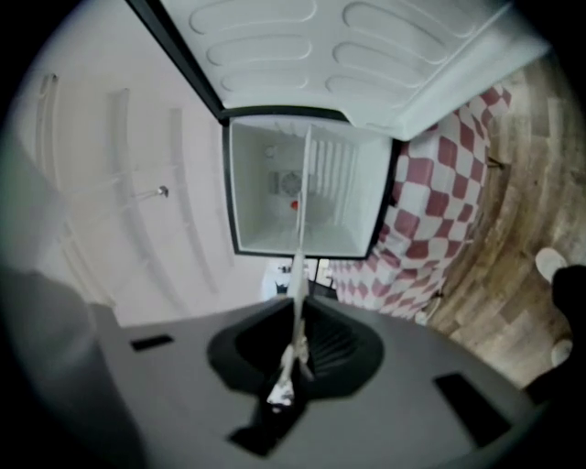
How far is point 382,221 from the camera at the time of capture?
0.385 m

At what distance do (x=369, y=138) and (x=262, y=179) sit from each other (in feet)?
1.324

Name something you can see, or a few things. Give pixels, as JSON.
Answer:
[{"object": "plate", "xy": [301, 246]}]

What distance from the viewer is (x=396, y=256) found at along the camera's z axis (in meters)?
0.330

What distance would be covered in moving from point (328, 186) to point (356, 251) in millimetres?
277

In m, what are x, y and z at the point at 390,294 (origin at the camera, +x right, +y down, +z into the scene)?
(0.327, 0.219, 0.401)

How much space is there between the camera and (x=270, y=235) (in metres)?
0.493

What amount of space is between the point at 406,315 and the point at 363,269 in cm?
36.7

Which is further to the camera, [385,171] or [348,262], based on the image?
[348,262]

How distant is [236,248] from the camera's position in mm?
421

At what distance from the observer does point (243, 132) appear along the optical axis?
31.3 cm

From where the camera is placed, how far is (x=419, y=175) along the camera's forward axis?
0.247 metres

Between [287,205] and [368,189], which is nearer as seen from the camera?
[368,189]

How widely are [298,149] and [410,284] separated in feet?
2.063

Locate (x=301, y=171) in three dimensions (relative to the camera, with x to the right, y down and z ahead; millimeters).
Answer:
(21, -230, 507)

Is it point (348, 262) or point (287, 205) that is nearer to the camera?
point (287, 205)

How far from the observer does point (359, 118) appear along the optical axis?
0.196m

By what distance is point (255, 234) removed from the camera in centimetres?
49.2
